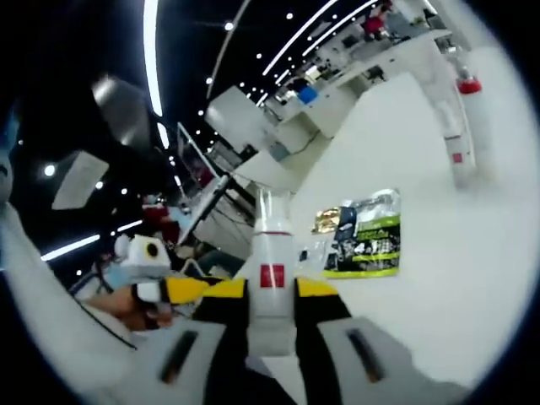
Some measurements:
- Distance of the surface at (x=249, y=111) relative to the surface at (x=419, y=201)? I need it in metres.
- 4.40 m.
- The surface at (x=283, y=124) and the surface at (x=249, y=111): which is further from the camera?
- The surface at (x=249, y=111).
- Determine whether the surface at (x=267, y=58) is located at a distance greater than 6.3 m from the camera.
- No.
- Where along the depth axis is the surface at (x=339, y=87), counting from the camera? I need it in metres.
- 1.99 m.
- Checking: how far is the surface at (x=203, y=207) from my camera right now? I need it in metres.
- 0.53 m.
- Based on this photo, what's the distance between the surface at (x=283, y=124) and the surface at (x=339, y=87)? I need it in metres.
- 1.53 m.
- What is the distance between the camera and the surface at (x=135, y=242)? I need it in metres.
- 0.20 m.
